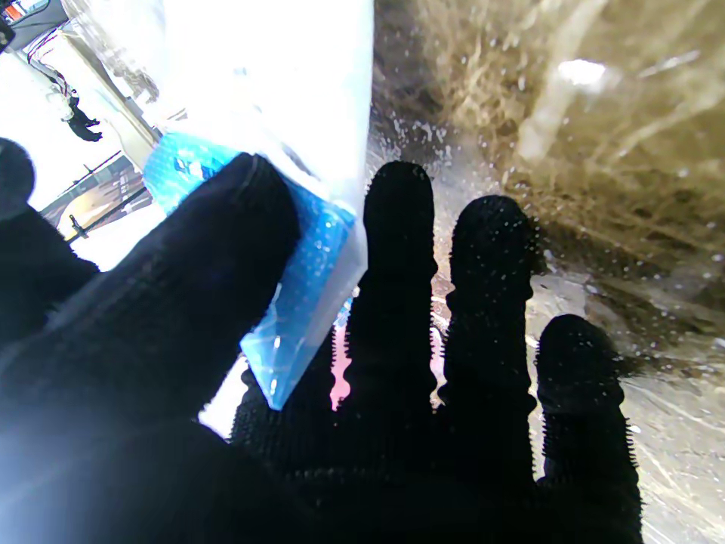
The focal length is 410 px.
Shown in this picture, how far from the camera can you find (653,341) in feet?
0.313

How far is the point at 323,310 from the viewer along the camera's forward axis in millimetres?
87

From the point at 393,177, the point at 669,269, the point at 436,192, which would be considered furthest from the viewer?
the point at 436,192

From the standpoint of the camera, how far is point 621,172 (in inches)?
2.78

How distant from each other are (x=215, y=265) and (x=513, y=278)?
67 millimetres

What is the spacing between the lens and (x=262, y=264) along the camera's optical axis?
73mm

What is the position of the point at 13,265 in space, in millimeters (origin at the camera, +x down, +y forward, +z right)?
(-2, 158, -135)

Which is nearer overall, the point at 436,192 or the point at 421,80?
the point at 421,80

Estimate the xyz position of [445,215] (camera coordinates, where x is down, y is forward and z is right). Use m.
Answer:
(-0.018, 0.134, 0.027)

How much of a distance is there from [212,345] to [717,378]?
0.339ft

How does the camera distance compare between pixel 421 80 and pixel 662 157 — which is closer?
pixel 662 157

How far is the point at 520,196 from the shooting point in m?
0.097

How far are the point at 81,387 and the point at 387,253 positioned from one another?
65 mm

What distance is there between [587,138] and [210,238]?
0.065 m

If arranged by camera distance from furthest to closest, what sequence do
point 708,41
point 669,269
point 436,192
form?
1. point 436,192
2. point 669,269
3. point 708,41

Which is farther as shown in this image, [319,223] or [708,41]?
[319,223]

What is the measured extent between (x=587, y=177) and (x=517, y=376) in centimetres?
4.6

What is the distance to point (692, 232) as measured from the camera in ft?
0.222

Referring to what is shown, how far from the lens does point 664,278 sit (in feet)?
0.260

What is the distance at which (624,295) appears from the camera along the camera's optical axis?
9.2 cm

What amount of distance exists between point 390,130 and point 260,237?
0.065 m

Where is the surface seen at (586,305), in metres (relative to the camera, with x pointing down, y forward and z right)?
(0.009, 0.107, 0.058)

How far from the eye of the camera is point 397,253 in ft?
0.320
